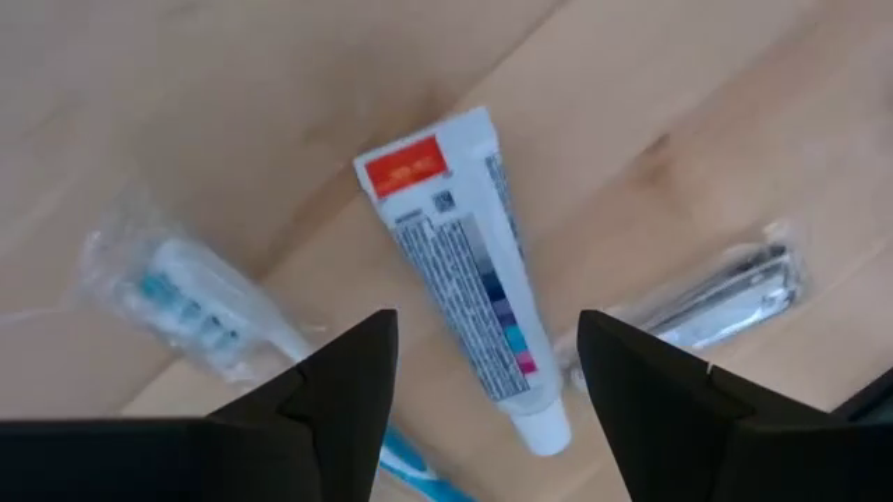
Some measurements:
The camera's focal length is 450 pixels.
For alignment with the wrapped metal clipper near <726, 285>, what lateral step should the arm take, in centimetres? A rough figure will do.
8cm right, approximately.
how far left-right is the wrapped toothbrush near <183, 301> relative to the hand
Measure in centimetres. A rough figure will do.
It comes to 8cm left.
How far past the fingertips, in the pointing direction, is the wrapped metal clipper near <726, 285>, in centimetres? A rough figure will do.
I'd say 4cm.
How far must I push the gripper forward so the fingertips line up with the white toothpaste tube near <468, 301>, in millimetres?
About 15mm along the axis.
